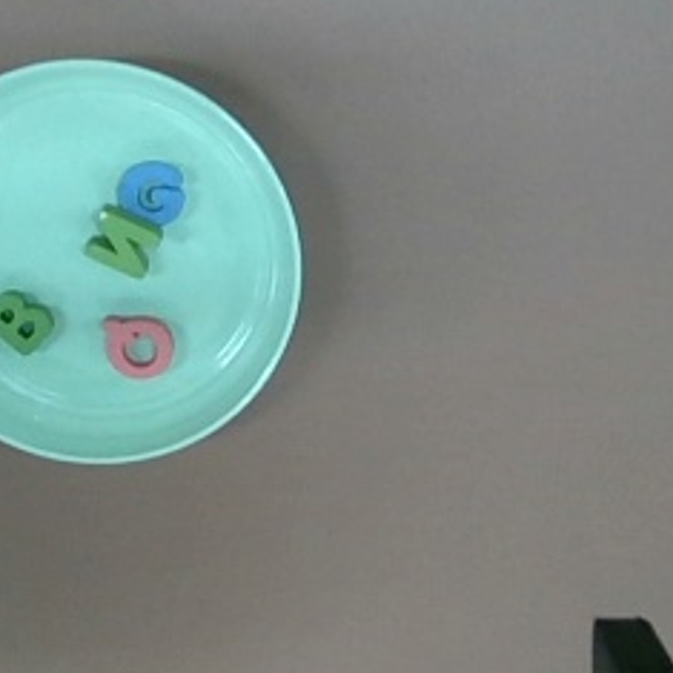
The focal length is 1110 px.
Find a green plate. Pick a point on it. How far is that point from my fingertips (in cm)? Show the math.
Where the fingertips would meet: pixel (265, 640), depth ≈ 16.4 cm
Green plate: pixel (4, 187), depth ≈ 53.7 cm
Ahead = object depth - fingertip depth = 53.7 - 16.4 = 37.3 cm
Right of the fingertips ≈ -15.1 cm
Down from the fingertips ≈ -8.3 cm
Distance = √(ahead² + right² + down²) = √(37.3² + (-15.1)² + (-8.3)²) = 41.1 cm
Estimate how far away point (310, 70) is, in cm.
53.1
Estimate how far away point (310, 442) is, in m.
0.576
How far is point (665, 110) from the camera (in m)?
0.540
